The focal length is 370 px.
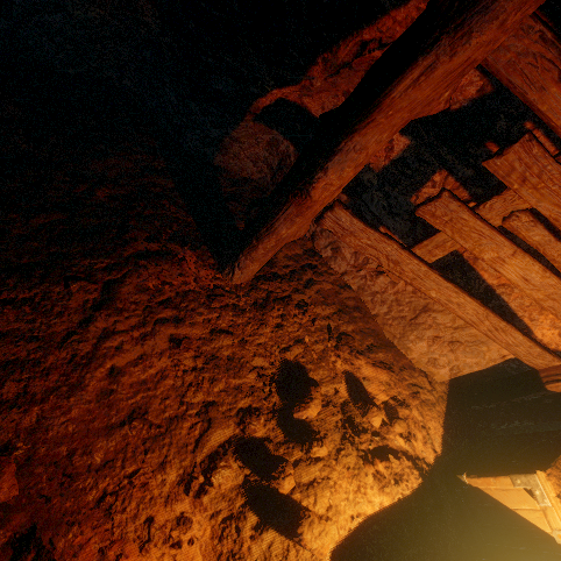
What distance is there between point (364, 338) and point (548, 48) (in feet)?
8.55

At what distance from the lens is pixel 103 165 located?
3068 millimetres

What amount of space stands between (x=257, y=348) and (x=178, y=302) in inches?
30.8

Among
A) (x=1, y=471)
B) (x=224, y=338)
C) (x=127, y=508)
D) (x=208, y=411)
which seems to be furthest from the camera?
(x=224, y=338)

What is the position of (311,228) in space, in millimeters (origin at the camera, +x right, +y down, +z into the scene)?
(301, -520, 3912)

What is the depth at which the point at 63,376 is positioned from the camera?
218cm

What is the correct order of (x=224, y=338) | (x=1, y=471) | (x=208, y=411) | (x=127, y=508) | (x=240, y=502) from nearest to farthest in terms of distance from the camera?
(x=1, y=471) < (x=127, y=508) < (x=240, y=502) < (x=208, y=411) < (x=224, y=338)

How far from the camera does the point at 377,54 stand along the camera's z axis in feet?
8.04

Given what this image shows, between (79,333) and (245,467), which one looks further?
(245,467)

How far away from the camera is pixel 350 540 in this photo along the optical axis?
8.62 ft

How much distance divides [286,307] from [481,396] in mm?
2347

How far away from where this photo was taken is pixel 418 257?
3017mm

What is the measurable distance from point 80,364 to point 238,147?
2.39m

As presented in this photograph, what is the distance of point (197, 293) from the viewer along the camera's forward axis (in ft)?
10.0

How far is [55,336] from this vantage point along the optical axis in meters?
2.22

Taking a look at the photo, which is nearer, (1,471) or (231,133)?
(1,471)

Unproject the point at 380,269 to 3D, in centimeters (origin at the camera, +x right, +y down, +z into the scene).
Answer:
(83, -8, 325)

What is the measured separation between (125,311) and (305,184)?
1512 millimetres

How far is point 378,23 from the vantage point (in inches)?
88.1

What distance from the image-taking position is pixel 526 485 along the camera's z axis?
9.58 feet

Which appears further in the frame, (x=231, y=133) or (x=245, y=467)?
(x=231, y=133)

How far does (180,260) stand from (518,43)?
7.98 ft

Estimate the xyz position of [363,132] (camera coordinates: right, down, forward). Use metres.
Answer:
(0.42, -0.76, 2.03)
